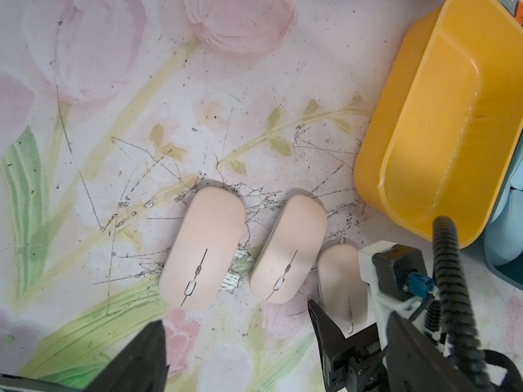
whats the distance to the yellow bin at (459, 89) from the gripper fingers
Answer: approximately 40.0 centimeters
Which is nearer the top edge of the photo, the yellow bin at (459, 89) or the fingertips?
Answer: the yellow bin at (459, 89)
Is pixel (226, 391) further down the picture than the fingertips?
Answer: yes
